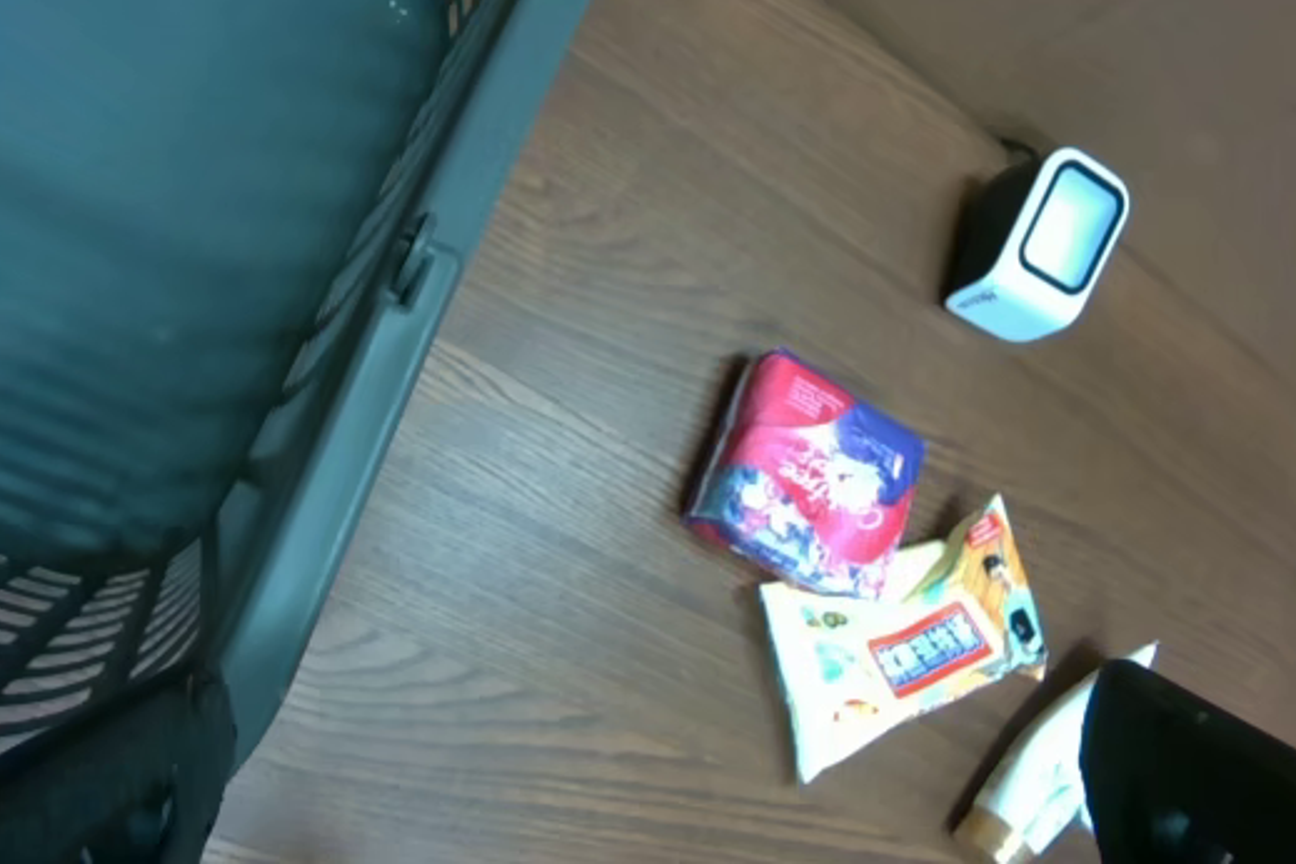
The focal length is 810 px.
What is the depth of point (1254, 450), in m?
0.779
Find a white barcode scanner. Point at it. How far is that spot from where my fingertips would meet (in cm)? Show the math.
Where the fingertips would meet: pixel (635, 703), depth ~ 9.5 cm
White barcode scanner: pixel (1047, 216), depth ~ 57.3 cm
Forward = object depth - fingertip depth = 57.3 - 9.5 = 47.8 cm
Right of the fingertips ~ 28.8 cm
Down from the fingertips ~ -17.6 cm
Distance = sqrt(forward**2 + right**2 + down**2) = sqrt(47.8**2 + 28.8**2 + (-17.6)**2) = 58.5 cm
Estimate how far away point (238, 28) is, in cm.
41.4
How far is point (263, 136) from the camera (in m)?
0.415
